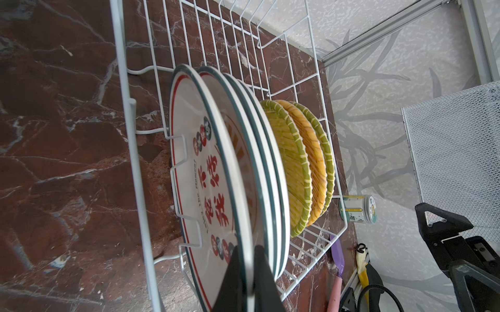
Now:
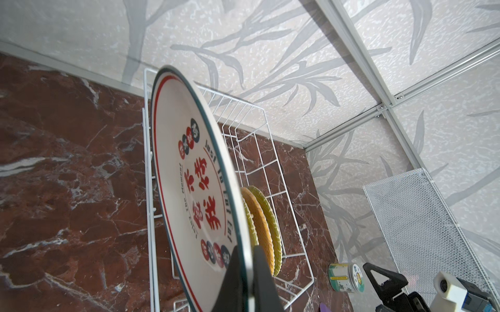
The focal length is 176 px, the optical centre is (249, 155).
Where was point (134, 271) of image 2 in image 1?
[84, 235]
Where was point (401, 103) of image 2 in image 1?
out of view
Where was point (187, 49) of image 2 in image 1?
out of view
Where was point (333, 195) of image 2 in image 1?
[351, 122]
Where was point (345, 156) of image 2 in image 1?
[377, 70]
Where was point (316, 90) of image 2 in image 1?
out of view
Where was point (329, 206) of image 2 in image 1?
[344, 135]
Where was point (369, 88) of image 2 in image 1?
out of view
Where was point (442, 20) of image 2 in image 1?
out of view
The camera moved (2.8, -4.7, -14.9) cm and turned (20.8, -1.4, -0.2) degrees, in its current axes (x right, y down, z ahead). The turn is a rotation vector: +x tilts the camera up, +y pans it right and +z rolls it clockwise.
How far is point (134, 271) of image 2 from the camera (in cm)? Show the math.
Match in image 1: (84, 235)
Lens distortion: small, but non-square pixels can throw off triangulation
Estimated depth: about 29.4 cm
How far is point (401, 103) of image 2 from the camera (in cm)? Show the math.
Match in image 1: out of view, so can't triangulate
Estimated depth: about 69.2 cm
